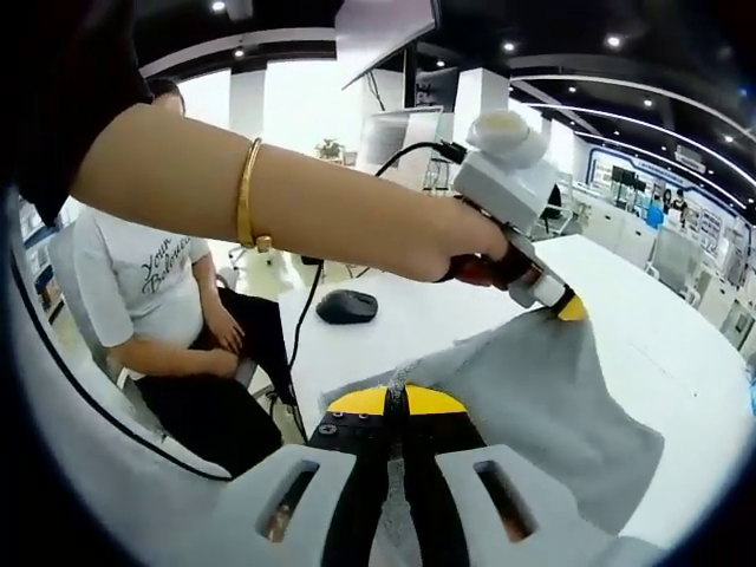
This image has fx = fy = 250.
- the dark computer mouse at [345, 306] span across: 57 mm
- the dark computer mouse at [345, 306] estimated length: 98 mm
